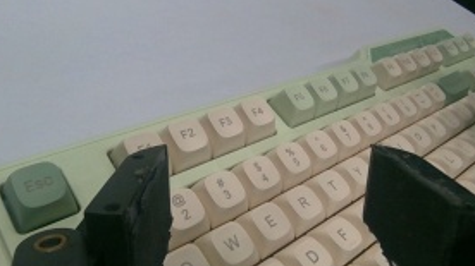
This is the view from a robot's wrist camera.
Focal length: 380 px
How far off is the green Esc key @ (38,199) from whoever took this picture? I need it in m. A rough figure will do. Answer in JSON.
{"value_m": 0.11}
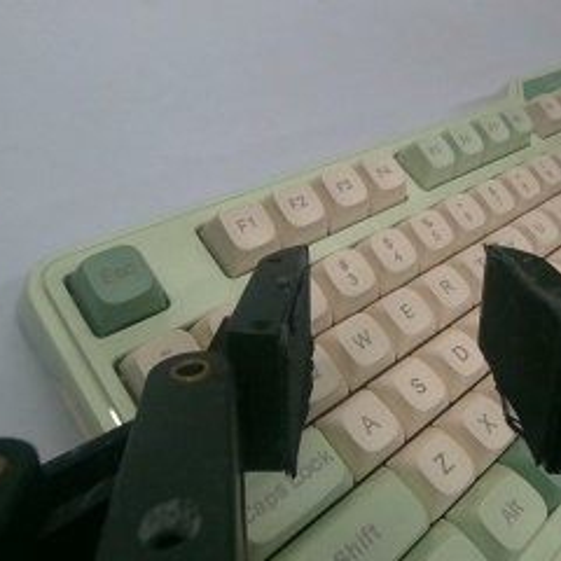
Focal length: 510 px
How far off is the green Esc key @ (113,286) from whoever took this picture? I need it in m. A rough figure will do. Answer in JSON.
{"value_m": 0.12}
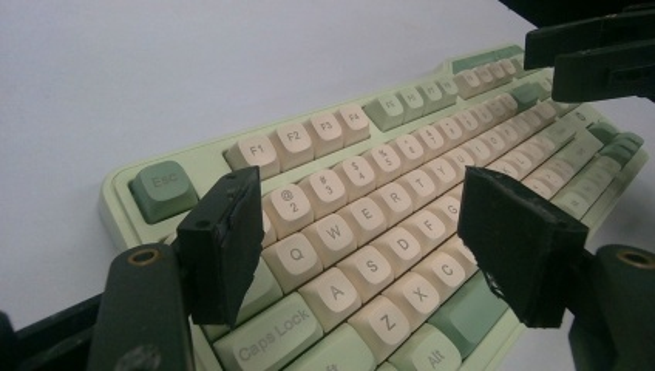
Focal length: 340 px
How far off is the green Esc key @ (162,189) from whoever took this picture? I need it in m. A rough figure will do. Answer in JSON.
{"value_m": 0.12}
